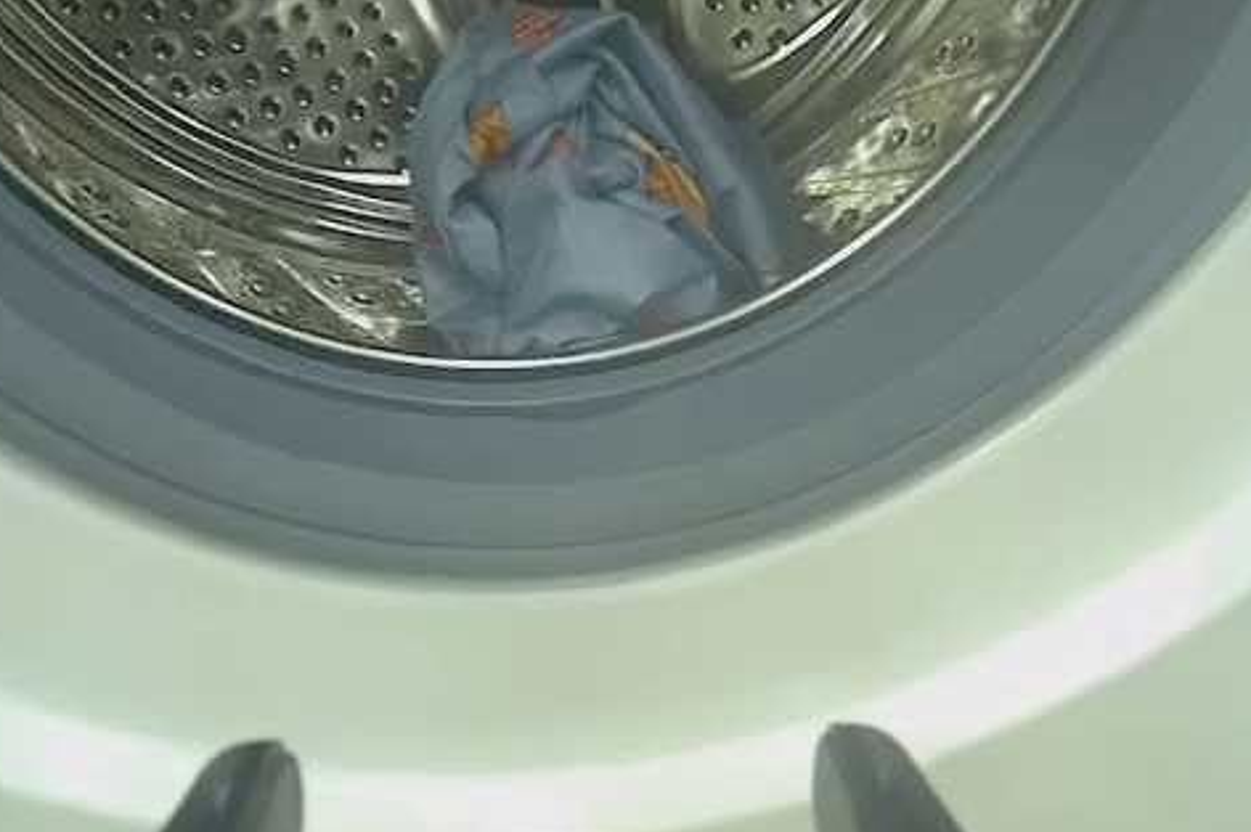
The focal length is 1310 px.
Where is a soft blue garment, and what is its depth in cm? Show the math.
Location: (602, 205)
Edges: (415, 207), (746, 131)
Size in the image = sqrt((746 - 415)**2 + (207 - 131)**2) = 340 px
Physical size ~ 10.0 cm
Distance from the camera = focal length * physical size / size in the image = 1310 * 10.0 / 340 = 38.5 cm
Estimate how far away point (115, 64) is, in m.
0.504
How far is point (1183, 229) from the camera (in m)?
0.262
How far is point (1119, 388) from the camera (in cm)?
28.8
